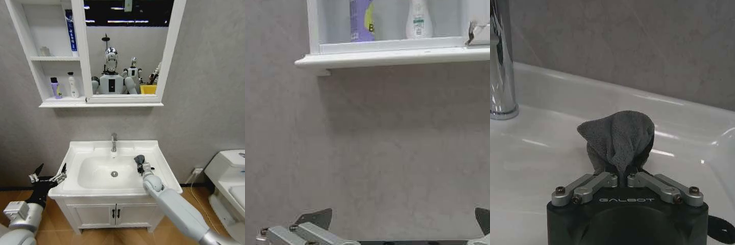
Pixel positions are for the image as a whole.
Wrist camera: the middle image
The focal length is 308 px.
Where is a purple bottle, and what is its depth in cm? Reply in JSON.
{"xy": [360, 9], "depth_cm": 55.4}
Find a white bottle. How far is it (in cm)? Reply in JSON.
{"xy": [417, 0], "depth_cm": 55.8}
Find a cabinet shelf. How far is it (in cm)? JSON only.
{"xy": [395, 54], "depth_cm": 51.6}
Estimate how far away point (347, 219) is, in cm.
68.0
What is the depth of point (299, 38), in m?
0.648
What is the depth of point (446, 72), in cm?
62.4
